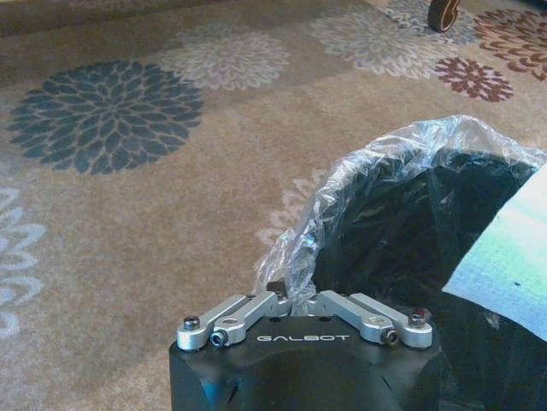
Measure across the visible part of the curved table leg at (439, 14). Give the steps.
True span ≈ 9.8 cm
Opposite edges: (428, 13), (457, 17)
Span in pixels = √((457 − 428)² + (17 − 13)²) = 29 px
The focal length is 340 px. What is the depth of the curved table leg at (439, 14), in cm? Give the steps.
Distance = focal length × true span / span in pixels = 340 × 9.8 / 29 = 114.9 cm
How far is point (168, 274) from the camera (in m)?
0.501
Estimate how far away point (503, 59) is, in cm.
102.7
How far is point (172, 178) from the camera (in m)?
0.614
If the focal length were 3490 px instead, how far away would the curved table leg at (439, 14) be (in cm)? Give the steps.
Distance = focal length × true span / span in pixels = 3490 × 9.8 / 29 = 1179.4 cm
